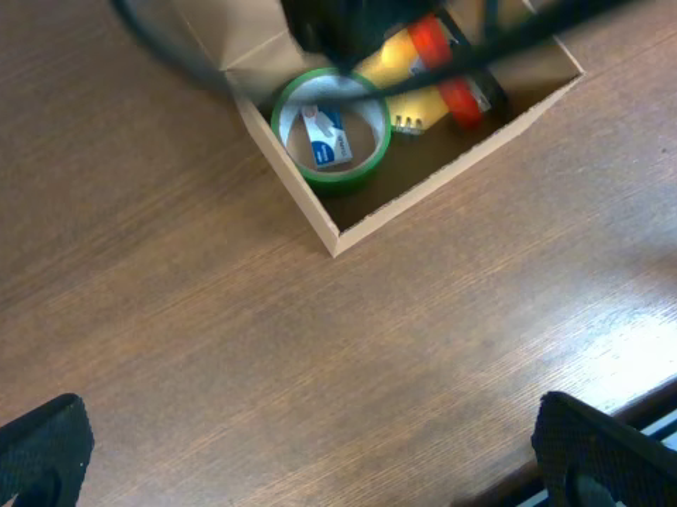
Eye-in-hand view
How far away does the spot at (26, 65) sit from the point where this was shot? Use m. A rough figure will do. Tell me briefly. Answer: About 0.40 meters from the camera.
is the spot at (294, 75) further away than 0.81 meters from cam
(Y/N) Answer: N
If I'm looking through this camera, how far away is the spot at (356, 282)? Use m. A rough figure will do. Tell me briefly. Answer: I'd say 0.38 meters.
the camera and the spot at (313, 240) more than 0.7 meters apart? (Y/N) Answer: N
